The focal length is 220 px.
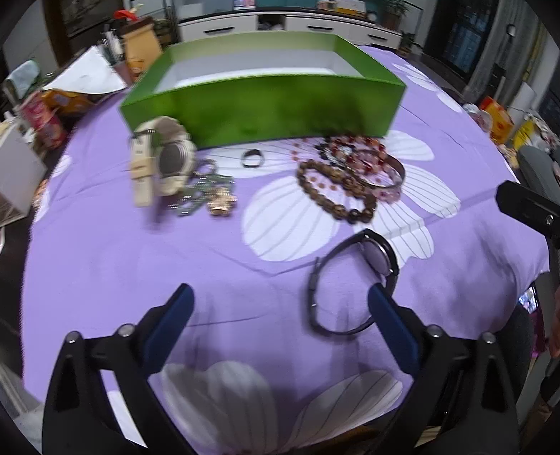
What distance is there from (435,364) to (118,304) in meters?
0.198

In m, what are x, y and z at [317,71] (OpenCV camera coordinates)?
(0.064, -0.264, 0.302)

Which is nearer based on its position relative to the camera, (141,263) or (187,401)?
(187,401)

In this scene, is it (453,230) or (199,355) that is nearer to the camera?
(199,355)

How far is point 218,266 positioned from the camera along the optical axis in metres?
0.152

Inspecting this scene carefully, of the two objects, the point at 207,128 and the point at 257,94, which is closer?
the point at 257,94

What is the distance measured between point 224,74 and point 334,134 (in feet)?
0.738

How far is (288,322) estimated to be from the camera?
136mm

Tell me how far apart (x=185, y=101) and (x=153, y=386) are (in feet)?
0.732

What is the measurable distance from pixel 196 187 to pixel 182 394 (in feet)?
0.542

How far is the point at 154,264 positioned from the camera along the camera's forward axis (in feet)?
0.489

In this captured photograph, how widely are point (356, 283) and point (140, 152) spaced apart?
18.4 cm

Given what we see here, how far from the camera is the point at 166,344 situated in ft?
0.251

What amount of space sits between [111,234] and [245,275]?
13.2 cm

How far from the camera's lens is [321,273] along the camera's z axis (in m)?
0.152

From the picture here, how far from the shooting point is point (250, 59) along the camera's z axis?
0.917 feet

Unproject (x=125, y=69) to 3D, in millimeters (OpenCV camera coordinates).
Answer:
(-301, -305, 262)

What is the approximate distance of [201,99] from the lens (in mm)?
153

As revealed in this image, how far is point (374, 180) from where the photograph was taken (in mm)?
195

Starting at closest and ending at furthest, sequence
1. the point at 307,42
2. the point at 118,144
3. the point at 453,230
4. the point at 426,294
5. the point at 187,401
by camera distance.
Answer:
the point at 187,401
the point at 426,294
the point at 453,230
the point at 118,144
the point at 307,42

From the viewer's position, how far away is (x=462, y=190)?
0.198 meters

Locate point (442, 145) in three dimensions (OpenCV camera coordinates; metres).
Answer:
(0.233, -0.116, 0.235)

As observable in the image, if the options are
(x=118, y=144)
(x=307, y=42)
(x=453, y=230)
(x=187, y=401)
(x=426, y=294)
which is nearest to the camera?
(x=187, y=401)
